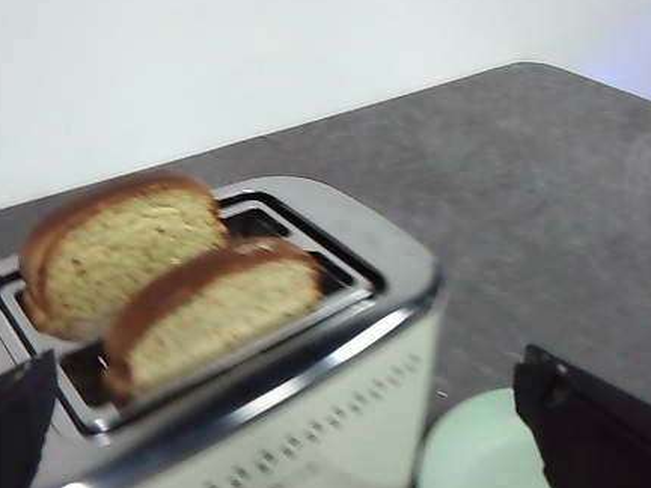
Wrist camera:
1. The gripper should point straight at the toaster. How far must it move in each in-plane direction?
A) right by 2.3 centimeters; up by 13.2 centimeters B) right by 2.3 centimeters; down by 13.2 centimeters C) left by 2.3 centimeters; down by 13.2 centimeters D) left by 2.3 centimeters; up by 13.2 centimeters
C) left by 2.3 centimeters; down by 13.2 centimeters
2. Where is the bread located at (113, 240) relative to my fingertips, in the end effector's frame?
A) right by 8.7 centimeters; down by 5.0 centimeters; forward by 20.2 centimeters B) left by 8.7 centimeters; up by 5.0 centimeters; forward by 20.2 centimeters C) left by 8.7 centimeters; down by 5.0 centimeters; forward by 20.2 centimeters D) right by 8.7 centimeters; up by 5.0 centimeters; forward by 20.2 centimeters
C) left by 8.7 centimeters; down by 5.0 centimeters; forward by 20.2 centimeters
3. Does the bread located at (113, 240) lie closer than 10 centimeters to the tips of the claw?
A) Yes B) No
B) No
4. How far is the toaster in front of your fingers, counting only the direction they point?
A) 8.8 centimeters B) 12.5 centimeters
B) 12.5 centimeters
